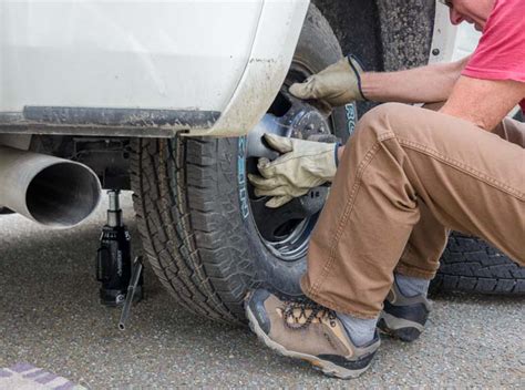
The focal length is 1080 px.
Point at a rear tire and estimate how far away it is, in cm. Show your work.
Pixel: (219, 205)
Edges: (175, 296), (315, 8)
Span in pixels = √((315 - 175)² + (296 - 8)²) = 320 px
True span ≈ 67.1 cm
Depth = focal length · true span / span in pixels = 1080 · 67.1 / 320 = 226.5 cm
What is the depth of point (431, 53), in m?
2.751
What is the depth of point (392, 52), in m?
2.792
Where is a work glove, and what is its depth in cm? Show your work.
Pixel: (294, 168)
Edges: (255, 187), (338, 145)
Span in pixels = √((338 - 255)² + (187 - 145)²) = 93 px
True span ≈ 21.1 cm
Depth = focal length · true span / span in pixels = 1080 · 21.1 / 93 = 245.0 cm
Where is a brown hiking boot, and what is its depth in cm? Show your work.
Pixel: (308, 334)
Edges: (246, 303), (369, 365)
Span in pixels = √((369 - 246)² + (365 - 303)²) = 138 px
True span ≈ 29.1 cm
Depth = focal length · true span / span in pixels = 1080 · 29.1 / 138 = 227.7 cm
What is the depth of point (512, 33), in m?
2.067
